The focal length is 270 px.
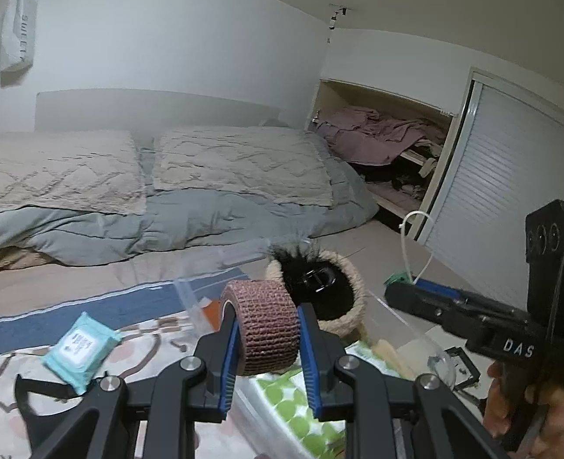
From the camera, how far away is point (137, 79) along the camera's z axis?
81.6 cm

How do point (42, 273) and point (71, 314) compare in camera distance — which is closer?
point (71, 314)

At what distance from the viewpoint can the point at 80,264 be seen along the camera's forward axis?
1.749ft

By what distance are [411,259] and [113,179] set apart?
1044 millimetres

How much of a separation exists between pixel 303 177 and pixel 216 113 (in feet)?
1.69

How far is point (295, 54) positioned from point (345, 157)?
61.2cm

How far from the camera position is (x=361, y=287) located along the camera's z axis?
1.209 feet

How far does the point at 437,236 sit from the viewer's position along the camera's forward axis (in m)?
1.03

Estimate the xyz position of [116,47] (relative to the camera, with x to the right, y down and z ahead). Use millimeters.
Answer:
(-606, -702, 688)

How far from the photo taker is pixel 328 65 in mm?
1303

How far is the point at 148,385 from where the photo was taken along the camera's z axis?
0.07 metres

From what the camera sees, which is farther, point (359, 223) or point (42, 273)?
point (359, 223)

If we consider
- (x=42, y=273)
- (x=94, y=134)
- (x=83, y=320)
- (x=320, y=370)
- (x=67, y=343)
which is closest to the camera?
(x=320, y=370)

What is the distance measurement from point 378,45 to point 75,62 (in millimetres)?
1339

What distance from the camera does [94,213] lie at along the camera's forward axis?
565 millimetres

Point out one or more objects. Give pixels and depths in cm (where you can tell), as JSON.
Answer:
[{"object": "teal wipes pack", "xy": [82, 344], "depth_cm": 32.8}, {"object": "open closet", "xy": [392, 154], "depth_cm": 112.4}, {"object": "brown bandage roll", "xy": [265, 327], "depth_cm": 10.2}, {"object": "louvred door", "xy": [510, 189]}]

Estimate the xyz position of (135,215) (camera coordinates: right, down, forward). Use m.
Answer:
(-0.387, -0.040, 0.632)

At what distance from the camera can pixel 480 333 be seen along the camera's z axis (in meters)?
0.10
